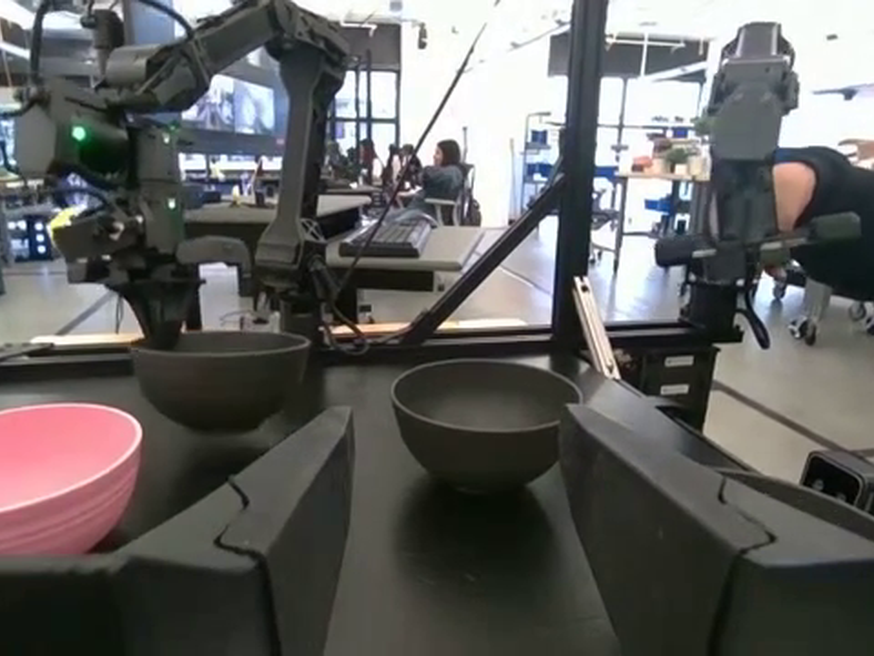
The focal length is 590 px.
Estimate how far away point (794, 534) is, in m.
0.061
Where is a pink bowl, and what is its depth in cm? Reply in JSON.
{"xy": [10, 483], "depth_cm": 41.8}
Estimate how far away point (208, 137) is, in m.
1.288
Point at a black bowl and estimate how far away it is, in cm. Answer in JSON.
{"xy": [215, 383], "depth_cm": 49.0}
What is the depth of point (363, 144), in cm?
463.1
